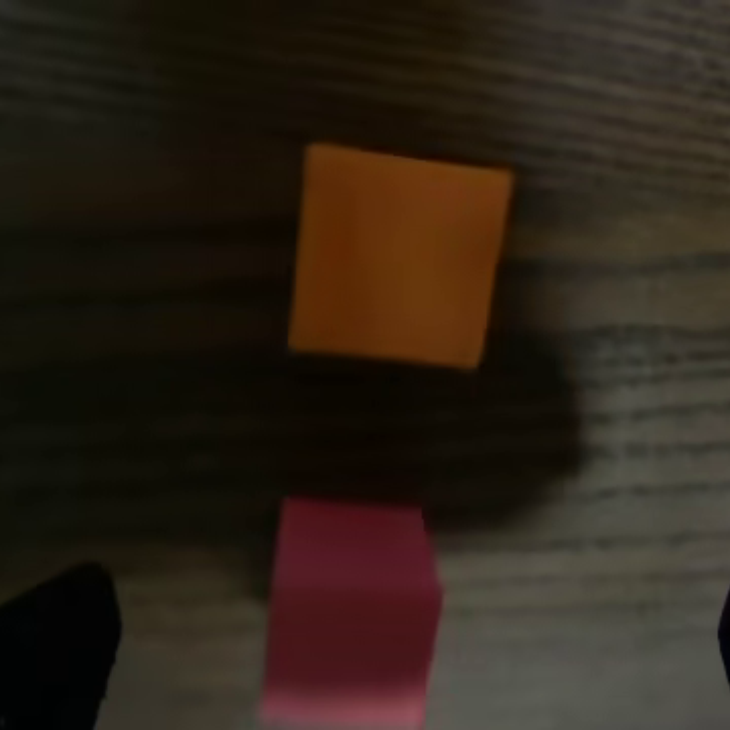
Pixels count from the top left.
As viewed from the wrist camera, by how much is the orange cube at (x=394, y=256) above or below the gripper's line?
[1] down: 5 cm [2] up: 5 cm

2

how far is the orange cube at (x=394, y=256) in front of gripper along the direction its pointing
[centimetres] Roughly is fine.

1 cm.

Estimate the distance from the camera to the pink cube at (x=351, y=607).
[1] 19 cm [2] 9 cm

2

